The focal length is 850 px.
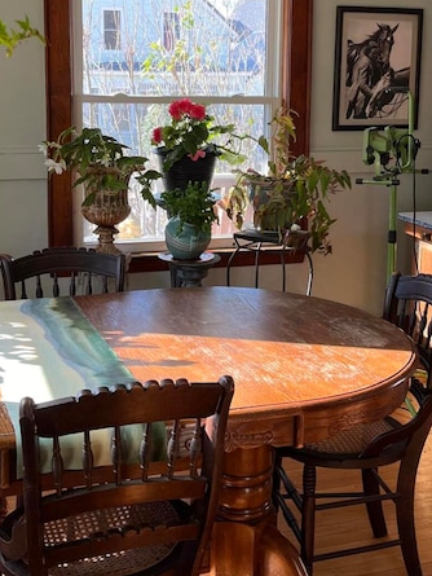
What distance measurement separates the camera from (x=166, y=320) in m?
2.82

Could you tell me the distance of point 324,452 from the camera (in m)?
2.62

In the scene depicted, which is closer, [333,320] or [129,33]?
[333,320]

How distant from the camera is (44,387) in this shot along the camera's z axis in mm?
2209

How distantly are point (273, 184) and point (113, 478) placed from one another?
249 cm

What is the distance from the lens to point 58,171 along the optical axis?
3956 millimetres

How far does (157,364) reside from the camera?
2377 millimetres

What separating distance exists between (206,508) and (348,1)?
3362mm

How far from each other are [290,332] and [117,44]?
7.30 feet

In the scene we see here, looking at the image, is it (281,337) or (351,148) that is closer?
(281,337)

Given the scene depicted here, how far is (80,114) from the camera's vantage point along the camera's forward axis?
4.31 meters

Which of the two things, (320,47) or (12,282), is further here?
(320,47)

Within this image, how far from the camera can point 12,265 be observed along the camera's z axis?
127 inches

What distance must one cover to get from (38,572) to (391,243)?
3.08 metres

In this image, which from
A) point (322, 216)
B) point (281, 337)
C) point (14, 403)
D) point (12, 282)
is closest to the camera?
point (14, 403)

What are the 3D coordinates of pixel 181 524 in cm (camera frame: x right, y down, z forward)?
(-7, 52, 195)

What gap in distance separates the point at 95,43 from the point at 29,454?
9.85 feet

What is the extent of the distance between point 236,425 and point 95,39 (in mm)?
2767

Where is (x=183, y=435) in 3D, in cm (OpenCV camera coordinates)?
(-8, 36, 212)

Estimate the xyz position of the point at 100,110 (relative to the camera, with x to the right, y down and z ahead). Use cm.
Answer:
(-60, -92, 435)

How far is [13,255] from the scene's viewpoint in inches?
170

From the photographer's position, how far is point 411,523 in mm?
2694

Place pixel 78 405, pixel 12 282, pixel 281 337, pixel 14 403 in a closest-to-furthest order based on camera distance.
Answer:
pixel 78 405 < pixel 14 403 < pixel 281 337 < pixel 12 282
